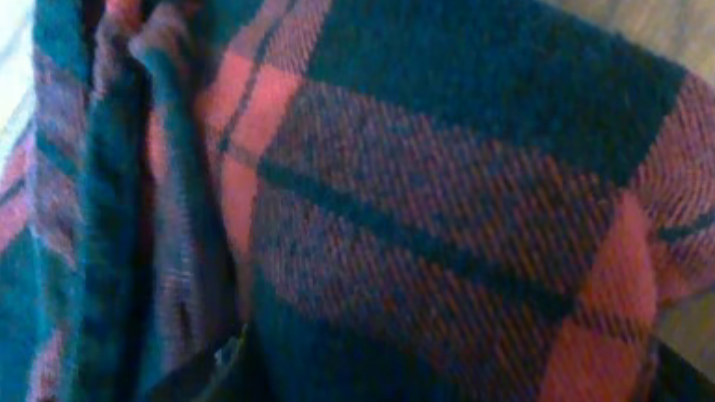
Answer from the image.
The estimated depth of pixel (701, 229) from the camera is 7cm.
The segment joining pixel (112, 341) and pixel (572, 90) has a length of 7cm.
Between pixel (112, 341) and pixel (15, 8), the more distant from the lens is pixel (15, 8).
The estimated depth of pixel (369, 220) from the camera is 7cm.
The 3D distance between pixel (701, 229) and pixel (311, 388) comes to 5cm.
